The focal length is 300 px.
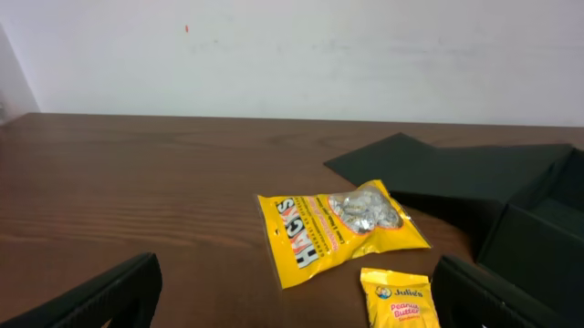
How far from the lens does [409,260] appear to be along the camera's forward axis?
30.8 centimetres

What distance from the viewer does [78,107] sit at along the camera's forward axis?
0.634 meters

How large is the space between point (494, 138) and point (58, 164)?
763 millimetres

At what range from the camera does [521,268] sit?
0.897ft

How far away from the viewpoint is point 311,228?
304 millimetres

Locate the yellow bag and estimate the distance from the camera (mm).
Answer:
[338,223], 305 mm

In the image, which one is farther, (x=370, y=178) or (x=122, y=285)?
(x=370, y=178)

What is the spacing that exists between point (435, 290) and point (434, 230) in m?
0.285

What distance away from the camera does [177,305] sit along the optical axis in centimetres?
25.9

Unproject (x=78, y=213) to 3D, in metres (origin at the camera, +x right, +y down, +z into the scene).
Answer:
(-0.263, 0.060, 0.356)

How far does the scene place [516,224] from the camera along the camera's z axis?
0.266m

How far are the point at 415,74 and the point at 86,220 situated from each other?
59.5cm

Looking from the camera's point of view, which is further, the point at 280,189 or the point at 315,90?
the point at 315,90

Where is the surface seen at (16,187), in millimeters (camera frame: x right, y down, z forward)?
(-378, 31, 399)

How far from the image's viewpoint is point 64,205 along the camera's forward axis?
36.8cm

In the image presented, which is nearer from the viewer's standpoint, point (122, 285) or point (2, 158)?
point (122, 285)

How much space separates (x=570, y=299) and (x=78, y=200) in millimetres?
531

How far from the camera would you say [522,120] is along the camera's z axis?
63.5 centimetres
